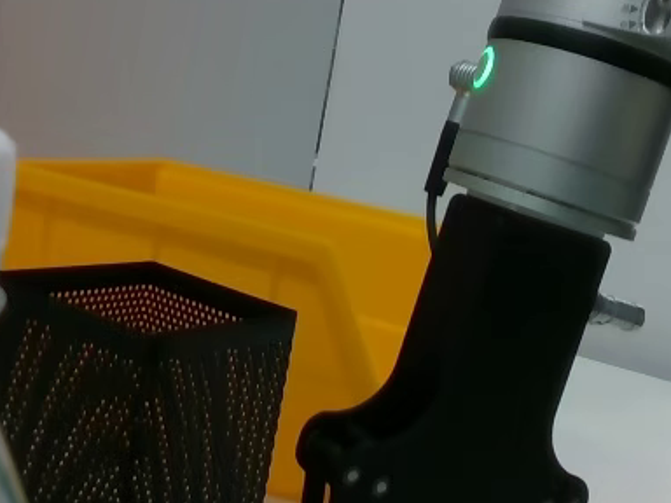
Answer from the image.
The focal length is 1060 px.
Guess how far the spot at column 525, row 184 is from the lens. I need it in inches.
About 10.9 in from the camera.
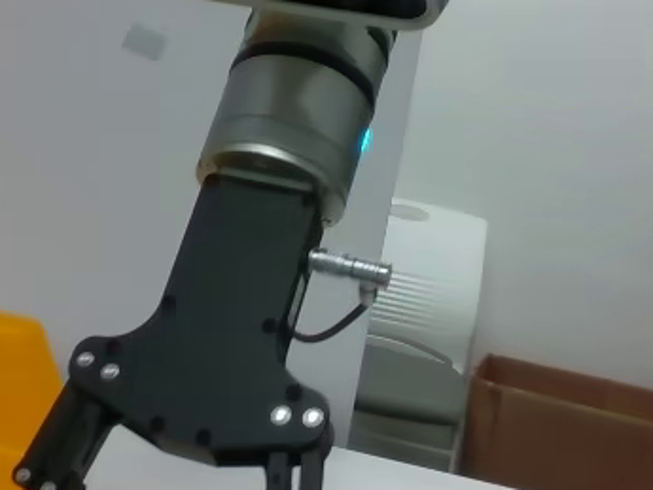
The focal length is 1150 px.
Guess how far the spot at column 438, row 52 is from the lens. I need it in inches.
About 113.5 in from the camera.
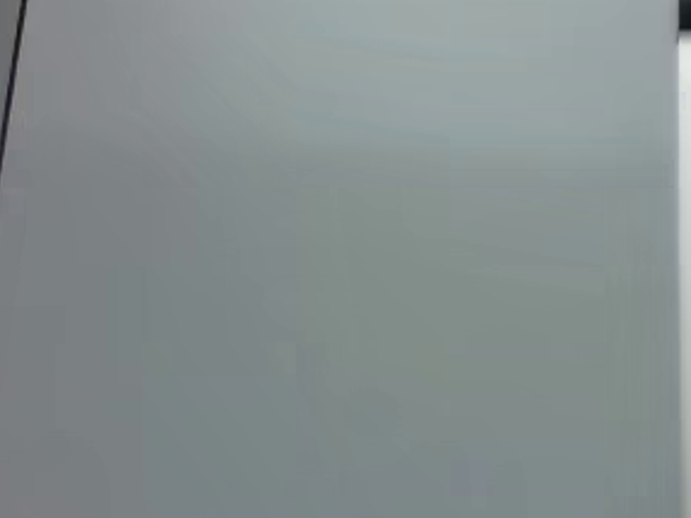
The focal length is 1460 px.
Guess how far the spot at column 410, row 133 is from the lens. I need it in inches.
About 33.3 in from the camera.
